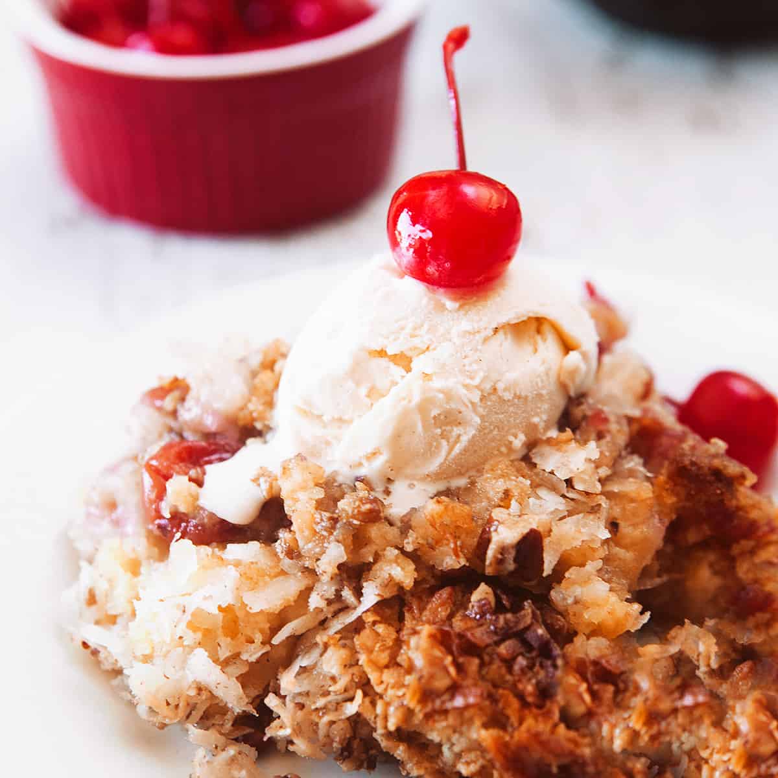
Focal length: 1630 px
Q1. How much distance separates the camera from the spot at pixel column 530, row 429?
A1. about 268 mm

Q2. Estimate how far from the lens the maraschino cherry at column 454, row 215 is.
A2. about 257 mm

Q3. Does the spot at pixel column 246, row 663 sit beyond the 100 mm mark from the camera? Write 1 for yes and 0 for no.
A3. 1

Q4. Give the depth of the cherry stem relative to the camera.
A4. about 269 mm

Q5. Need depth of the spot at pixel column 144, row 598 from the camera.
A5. about 258 mm

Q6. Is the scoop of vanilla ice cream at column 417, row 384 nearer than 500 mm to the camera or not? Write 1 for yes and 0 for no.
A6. 1

